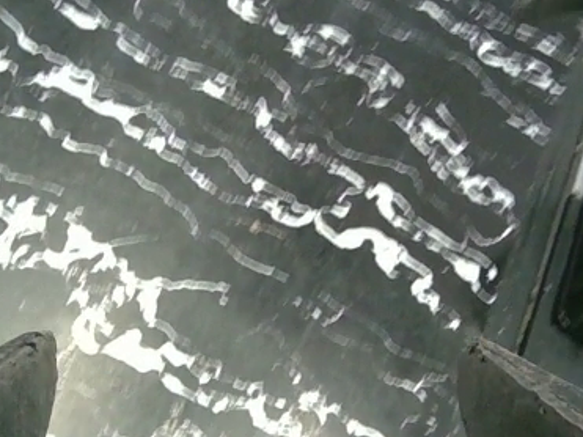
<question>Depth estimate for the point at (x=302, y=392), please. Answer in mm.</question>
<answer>Its depth is about 379 mm.</answer>
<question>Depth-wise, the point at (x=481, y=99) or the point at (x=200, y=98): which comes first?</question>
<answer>The point at (x=200, y=98) is closer to the camera.</answer>
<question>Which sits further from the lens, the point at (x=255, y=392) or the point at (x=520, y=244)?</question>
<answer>The point at (x=520, y=244), I'd say.</answer>
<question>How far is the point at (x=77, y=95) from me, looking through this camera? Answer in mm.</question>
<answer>That's 430 mm.</answer>
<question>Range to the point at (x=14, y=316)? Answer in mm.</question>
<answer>Maybe 343 mm.</answer>
